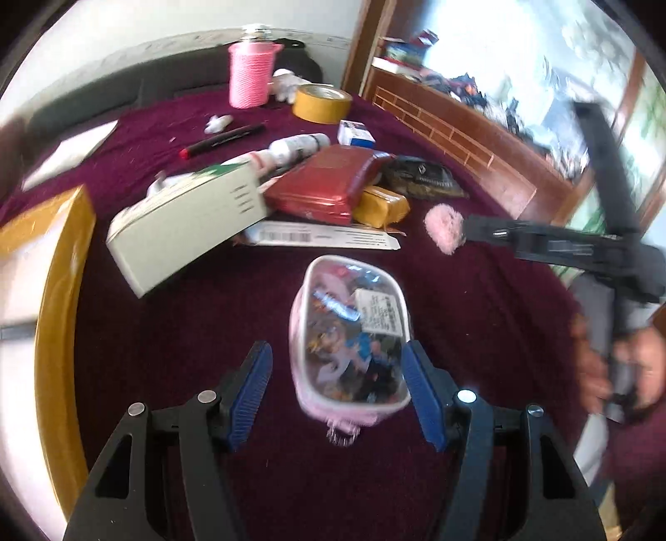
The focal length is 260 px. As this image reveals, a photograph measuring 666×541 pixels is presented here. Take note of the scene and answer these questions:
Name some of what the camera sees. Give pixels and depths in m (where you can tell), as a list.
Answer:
- white barcoded strip (324,238): 0.200 m
- maroon cloth (478,316): 0.203 m
- clear pink-trimmed pouch (352,336)

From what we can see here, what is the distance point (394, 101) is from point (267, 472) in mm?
1400

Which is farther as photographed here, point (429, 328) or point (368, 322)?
point (429, 328)

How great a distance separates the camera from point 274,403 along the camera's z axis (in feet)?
0.442

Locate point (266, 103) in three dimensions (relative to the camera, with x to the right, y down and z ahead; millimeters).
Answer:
(-140, -369, 427)

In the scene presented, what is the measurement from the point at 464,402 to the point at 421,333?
117 millimetres

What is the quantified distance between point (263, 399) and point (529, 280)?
0.320m

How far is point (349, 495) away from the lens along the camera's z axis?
10.8cm

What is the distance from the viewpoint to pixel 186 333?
0.480ft

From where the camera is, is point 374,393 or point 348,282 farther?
point 348,282

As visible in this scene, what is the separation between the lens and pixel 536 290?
24.8 cm

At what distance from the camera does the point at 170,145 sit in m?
0.282

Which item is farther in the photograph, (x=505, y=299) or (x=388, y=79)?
(x=388, y=79)

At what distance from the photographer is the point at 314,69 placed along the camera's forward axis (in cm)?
120.1

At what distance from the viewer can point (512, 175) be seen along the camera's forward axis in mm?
676

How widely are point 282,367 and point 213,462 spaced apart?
103mm

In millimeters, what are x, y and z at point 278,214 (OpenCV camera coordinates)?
(-44, -53, 197)

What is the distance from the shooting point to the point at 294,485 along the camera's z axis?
4.22 inches
